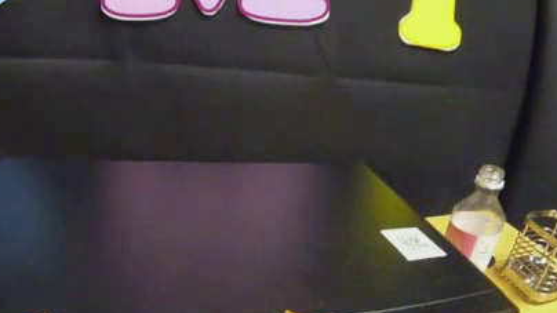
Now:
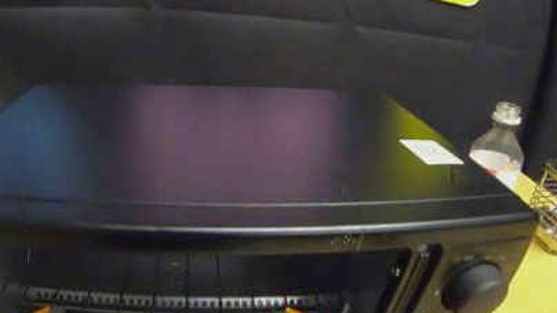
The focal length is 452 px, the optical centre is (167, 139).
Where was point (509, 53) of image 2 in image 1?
[489, 96]
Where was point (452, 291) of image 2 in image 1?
out of view
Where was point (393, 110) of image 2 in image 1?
[371, 186]
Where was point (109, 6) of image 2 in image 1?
[82, 58]
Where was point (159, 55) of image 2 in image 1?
[132, 108]
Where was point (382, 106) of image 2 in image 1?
[360, 184]
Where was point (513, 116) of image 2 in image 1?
[496, 180]
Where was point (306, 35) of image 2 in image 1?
[283, 86]
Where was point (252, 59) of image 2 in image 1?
[228, 112]
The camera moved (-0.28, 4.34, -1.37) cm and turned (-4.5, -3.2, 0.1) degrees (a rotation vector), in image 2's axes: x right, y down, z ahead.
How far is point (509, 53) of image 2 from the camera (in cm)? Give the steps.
Match in image 1: (489, 96)
Lens distortion: too large to triangulate
Estimated depth ≈ 74.3 cm
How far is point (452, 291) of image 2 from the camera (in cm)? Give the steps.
Match in image 1: out of view, so can't triangulate
Estimated depth ≈ 18.6 cm
